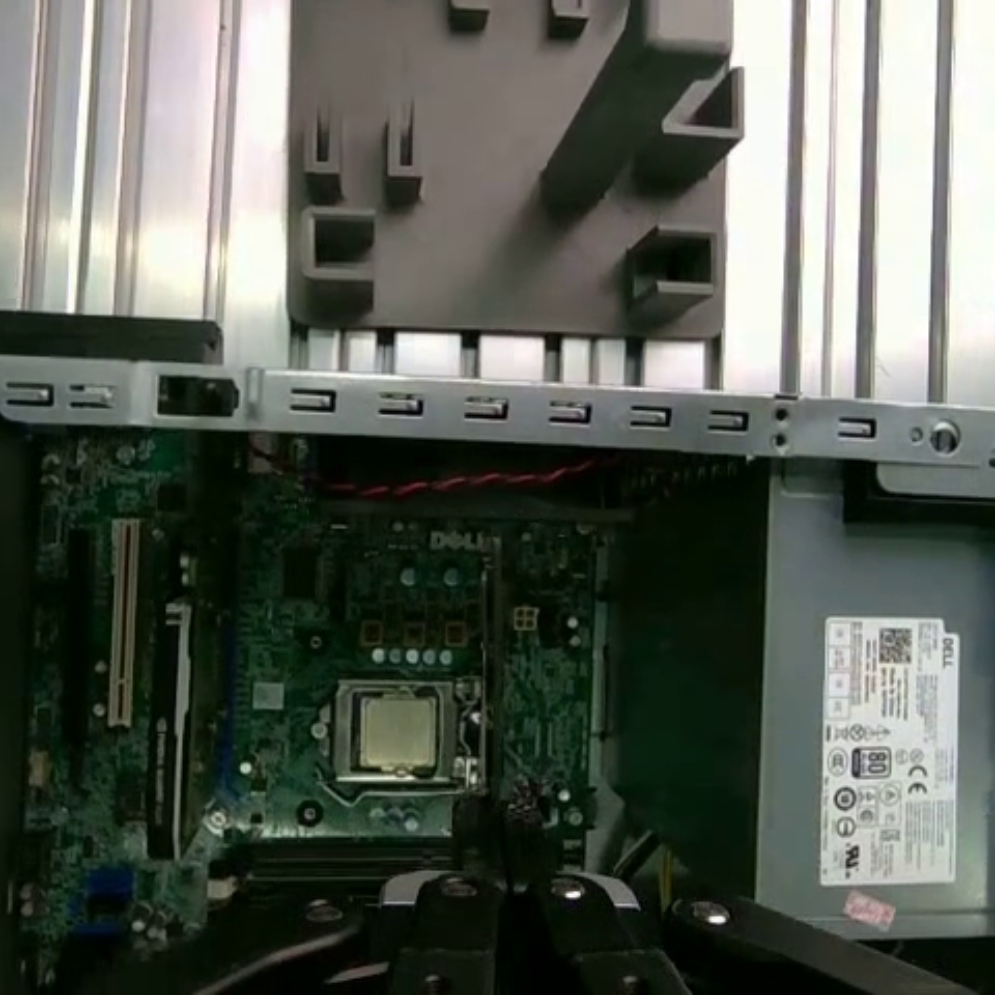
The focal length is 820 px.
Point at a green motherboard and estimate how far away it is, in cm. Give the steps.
Position in the image: (274, 662)
Endpoints: (31, 703), (591, 720)
Apparent size = sqrt((591 - 31)^2 + (720 - 703)^2) = 560 px
Real size: about 24.3 cm
Depth = focal length * real size / apparent size = 820 * 24.3 / 560 = 35.6 cm
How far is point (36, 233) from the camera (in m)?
0.360
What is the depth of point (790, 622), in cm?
23.6
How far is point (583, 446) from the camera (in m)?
0.228
